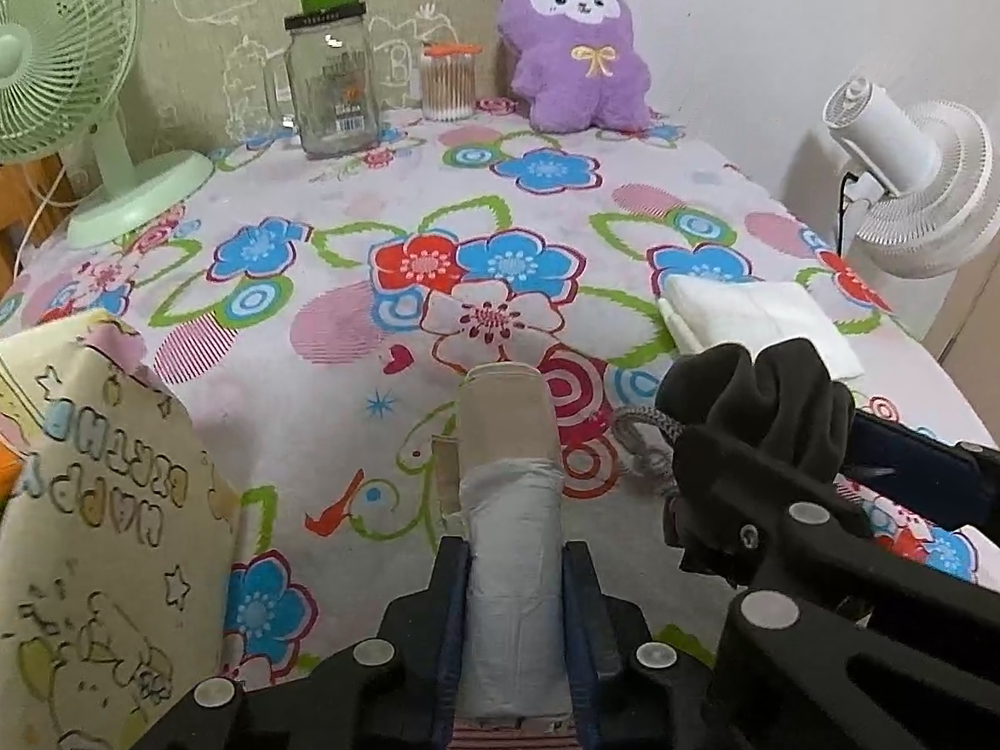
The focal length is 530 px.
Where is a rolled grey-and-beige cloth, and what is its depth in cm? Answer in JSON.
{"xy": [507, 504], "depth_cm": 11.9}
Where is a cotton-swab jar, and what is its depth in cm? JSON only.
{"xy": [447, 82], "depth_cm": 43.5}
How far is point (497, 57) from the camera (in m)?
0.491
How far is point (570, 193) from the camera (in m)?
0.343
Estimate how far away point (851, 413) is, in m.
0.114
